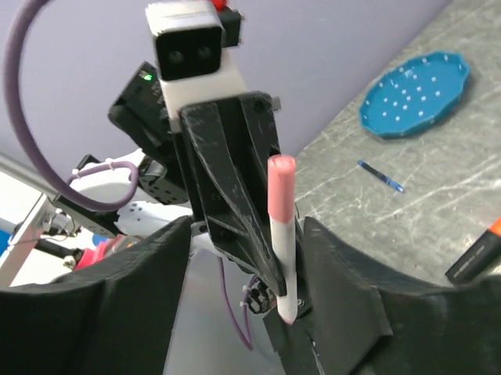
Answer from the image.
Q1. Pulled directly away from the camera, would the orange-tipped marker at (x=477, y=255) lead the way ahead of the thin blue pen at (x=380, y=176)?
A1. no

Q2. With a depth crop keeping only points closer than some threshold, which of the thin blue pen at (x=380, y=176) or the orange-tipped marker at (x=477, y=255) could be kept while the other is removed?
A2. the orange-tipped marker

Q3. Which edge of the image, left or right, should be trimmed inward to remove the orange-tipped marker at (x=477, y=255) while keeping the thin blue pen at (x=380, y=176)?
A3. right

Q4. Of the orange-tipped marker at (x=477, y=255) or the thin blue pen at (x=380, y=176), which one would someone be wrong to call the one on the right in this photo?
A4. the thin blue pen

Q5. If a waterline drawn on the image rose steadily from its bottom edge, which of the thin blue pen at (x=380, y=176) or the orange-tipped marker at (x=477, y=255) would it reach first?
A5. the orange-tipped marker

